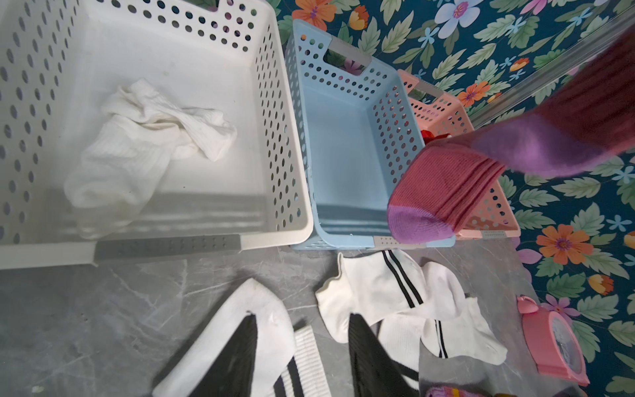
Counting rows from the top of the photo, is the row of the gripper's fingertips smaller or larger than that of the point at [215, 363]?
smaller
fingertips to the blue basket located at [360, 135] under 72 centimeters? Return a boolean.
true
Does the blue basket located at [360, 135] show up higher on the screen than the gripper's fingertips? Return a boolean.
true
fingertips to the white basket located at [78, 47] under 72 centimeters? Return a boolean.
true
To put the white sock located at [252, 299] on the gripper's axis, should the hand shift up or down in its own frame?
down
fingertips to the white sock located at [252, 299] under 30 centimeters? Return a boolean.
true
